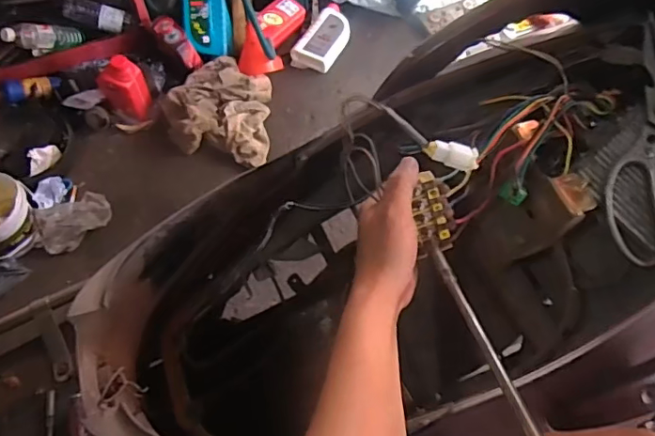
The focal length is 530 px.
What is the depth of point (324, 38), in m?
1.505
